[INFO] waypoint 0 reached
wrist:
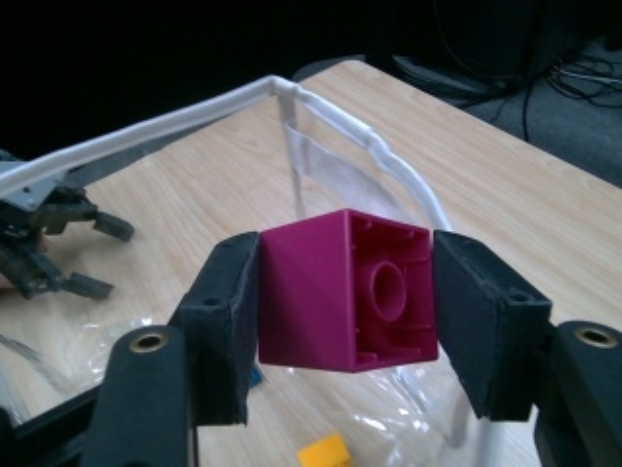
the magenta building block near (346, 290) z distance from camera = 8.7 cm
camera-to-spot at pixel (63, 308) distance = 41.4 cm
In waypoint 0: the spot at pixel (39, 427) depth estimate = 6.0 cm
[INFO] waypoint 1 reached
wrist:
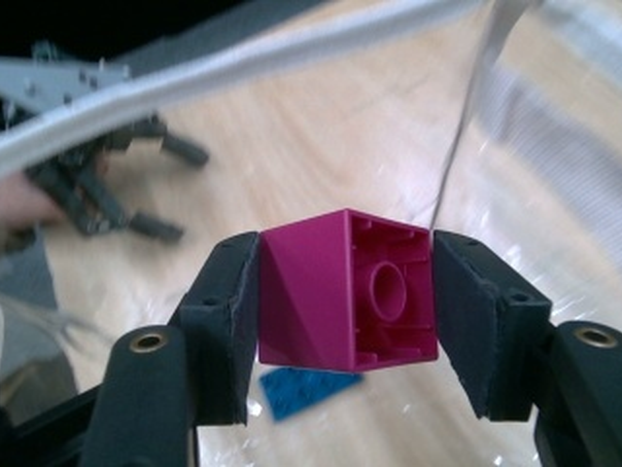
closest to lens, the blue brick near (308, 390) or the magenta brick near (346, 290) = The magenta brick
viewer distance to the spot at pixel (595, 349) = 6.3 cm
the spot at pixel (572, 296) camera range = 28.8 cm
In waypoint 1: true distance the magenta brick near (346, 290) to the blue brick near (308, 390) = 20.8 cm
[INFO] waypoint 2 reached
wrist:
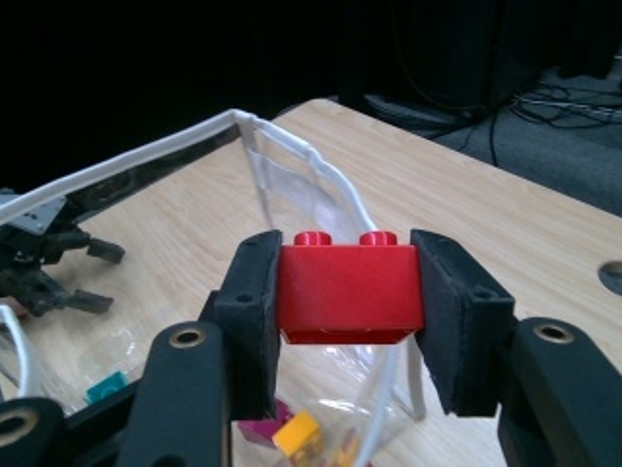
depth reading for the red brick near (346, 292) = 9.6 cm
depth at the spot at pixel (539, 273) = 42.8 cm
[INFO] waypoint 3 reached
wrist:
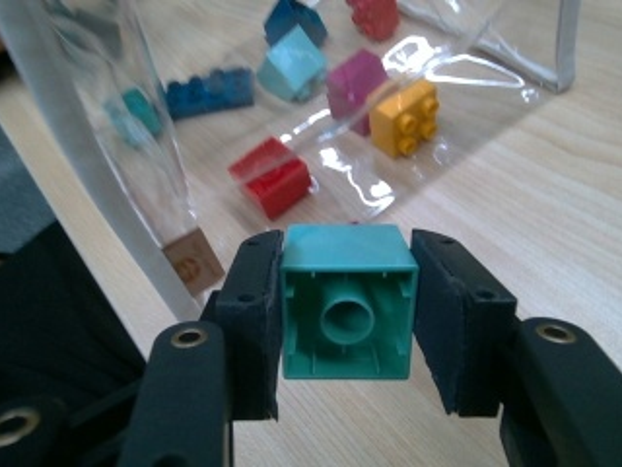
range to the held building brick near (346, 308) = 9.5 cm
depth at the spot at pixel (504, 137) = 23.1 cm
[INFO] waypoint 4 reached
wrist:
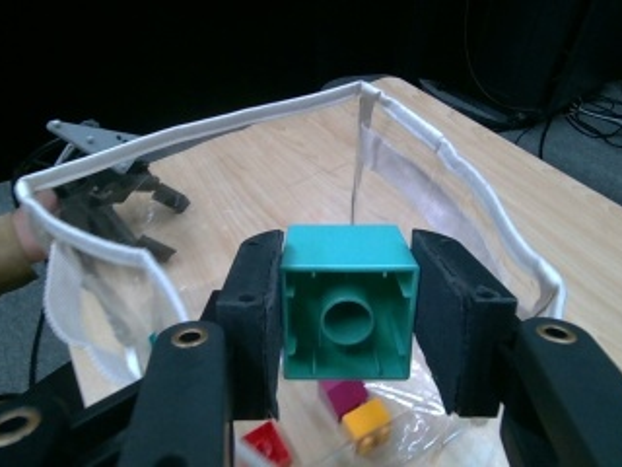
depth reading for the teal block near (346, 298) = 8.9 cm
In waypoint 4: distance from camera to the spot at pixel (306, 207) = 51.5 cm
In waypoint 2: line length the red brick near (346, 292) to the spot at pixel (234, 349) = 3.1 cm
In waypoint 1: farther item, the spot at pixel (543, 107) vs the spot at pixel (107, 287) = The spot at pixel (107, 287)
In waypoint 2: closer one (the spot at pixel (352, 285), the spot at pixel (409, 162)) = The spot at pixel (352, 285)
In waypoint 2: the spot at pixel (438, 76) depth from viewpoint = 170.5 cm
